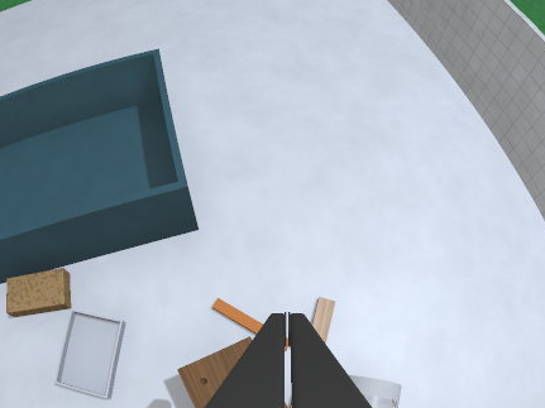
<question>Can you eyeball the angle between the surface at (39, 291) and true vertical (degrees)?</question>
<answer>around 90 degrees</answer>
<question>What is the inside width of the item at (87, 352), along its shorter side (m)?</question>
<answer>around 0.055 m</answer>
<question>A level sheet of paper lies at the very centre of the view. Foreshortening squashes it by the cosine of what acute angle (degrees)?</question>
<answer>around 30 degrees</answer>
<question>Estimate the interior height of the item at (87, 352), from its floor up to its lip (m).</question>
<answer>around 0.009 m</answer>
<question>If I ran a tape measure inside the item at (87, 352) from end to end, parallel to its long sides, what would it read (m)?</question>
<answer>around 0.075 m</answer>
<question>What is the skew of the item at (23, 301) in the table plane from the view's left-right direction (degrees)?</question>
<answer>around 13 degrees</answer>
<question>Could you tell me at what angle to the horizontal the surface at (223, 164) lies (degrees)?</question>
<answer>around 0 degrees</answer>
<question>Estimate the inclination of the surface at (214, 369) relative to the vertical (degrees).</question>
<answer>around 90 degrees</answer>
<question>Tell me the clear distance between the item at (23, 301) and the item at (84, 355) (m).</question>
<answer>around 0.006 m</answer>
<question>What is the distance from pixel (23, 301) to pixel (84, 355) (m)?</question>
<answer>around 0.089 m</answer>
